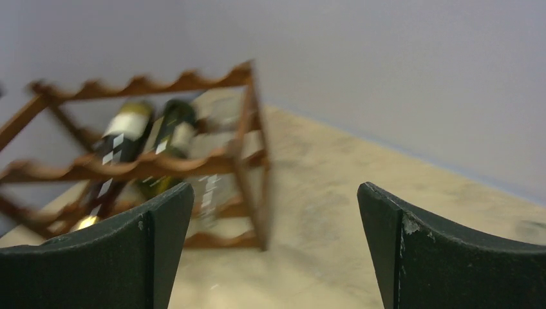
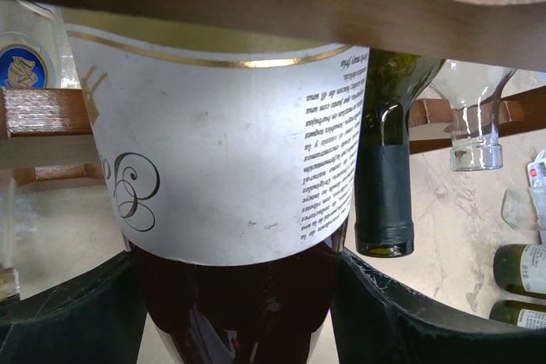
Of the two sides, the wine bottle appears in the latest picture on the right.
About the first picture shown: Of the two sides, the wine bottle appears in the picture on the left.
